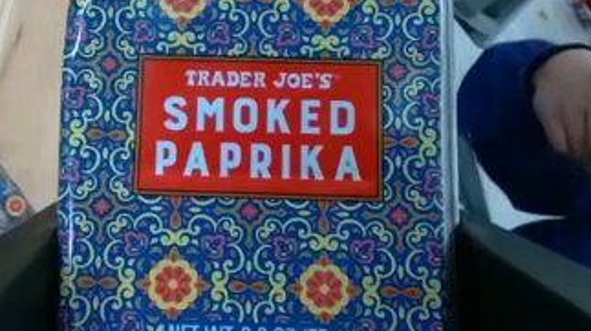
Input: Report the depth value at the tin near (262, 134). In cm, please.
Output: Roughly 8.6 cm.
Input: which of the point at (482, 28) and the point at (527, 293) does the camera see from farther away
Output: The point at (482, 28) is the more distant one.
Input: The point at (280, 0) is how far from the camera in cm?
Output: Roughly 8.8 cm from the viewpoint.
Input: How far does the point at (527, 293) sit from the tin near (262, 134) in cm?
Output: Just about 3.9 cm.
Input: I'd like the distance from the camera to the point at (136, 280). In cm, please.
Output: 8.2 cm, roughly.
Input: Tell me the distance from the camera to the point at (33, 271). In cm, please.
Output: I'd estimate 7.5 cm.
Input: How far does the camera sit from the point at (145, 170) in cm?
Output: Maybe 8.3 cm.
